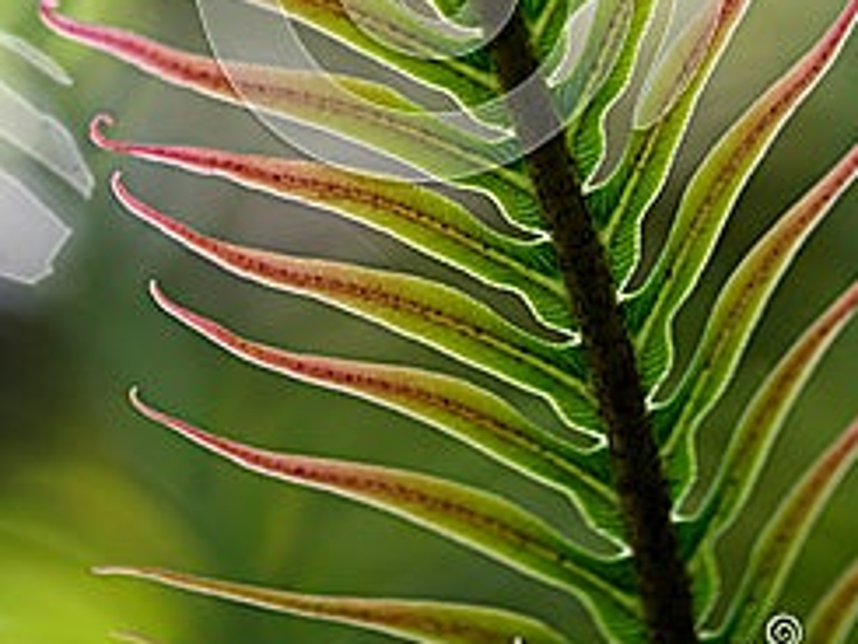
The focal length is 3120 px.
How far does pixel column 562, row 225 sit from the green leaflet at column 439, row 516?
[A] 7.2 centimetres [B] 28.8 centimetres [C] 3.6 centimetres [D] 14.4 centimetres
C
How far into the scene is the green leaflet at column 439, row 516, counting from the camera?
[A] 16.3 centimetres [B] 34.5 centimetres [C] 154.4 centimetres [D] 73.0 centimetres
B
Guess how far pixel column 607, row 47 is from the lens.
[A] 33.9 centimetres [B] 69.9 centimetres
A
Say the depth of pixel column 383, row 36.
[A] 23.0 centimetres [B] 33.4 centimetres [C] 48.7 centimetres [D] 70.9 centimetres
B
What's the z-distance of pixel column 562, row 225 from the camera?
[A] 33.8 centimetres [B] 74.1 centimetres
A
